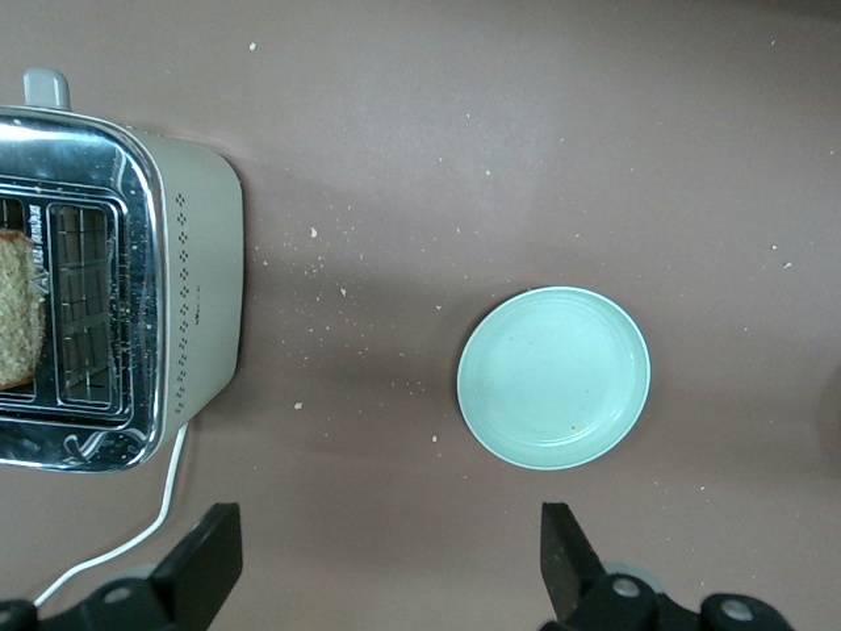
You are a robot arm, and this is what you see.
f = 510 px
How far must the arm move sideways so the gripper is aligned with the bread slice? (Unit: centimeters)
Answer:
25.9 cm left
need to line up on the toaster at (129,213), how much each way
(Unit: centimeters)
Answer:
17.7 cm left, 11.6 cm up
need to line the fingers up with the mint-green plate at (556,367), which way, left or right?
Answer:
right
What's the remaining forward stroke to the bread slice? (Unit: centimeters)
Answer:
around 17.8 cm
How far forward of the tool tip is the toaster, along the tool axis? (Unit: centimeters)
Answer:
around 16.7 cm
How far past the fingertips, in the pointing direction, is the mint-green plate? (Unit: centimeters)
Answer:
around 37.0 cm
